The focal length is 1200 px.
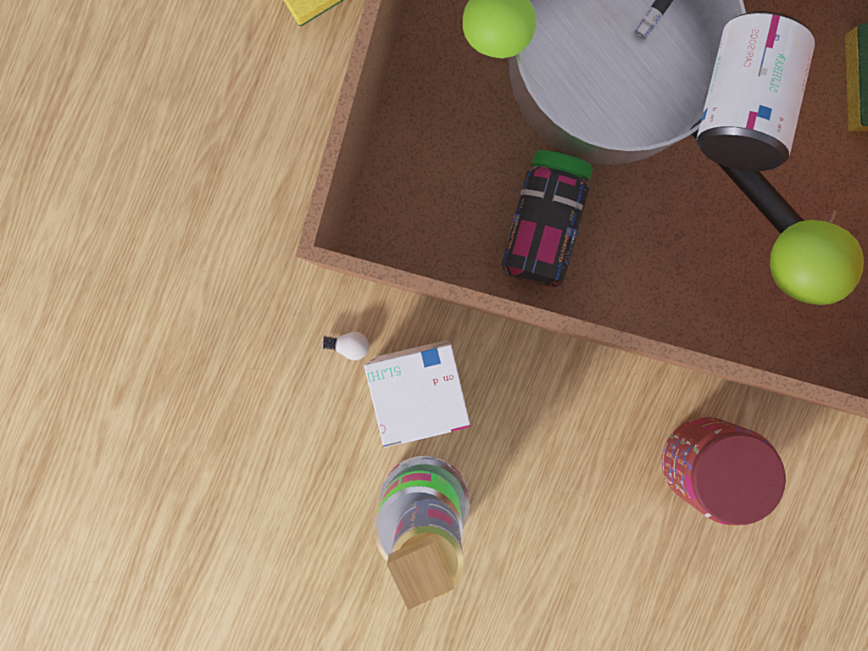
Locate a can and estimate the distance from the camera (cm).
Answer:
(756, 91), 93.6 cm

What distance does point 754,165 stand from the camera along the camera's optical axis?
97.8cm

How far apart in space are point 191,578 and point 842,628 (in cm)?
62.3

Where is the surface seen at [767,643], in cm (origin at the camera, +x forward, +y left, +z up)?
(114.5, -31.9, -30.4)

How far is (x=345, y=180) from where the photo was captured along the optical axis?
1.025 meters

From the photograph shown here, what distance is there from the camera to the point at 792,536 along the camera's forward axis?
1.144 meters

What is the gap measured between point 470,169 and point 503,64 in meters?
0.104

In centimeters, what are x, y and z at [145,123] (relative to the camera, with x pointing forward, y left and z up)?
(114.0, 27.5, 19.2)

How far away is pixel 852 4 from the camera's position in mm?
1137

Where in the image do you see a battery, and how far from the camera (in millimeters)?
(652, 18), 1118 millimeters

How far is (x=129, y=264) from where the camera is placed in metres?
1.141

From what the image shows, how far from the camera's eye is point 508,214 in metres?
1.138

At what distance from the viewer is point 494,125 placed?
1.137 m

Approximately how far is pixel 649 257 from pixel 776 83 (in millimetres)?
244

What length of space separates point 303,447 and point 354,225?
21.7 centimetres

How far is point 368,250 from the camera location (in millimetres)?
1138
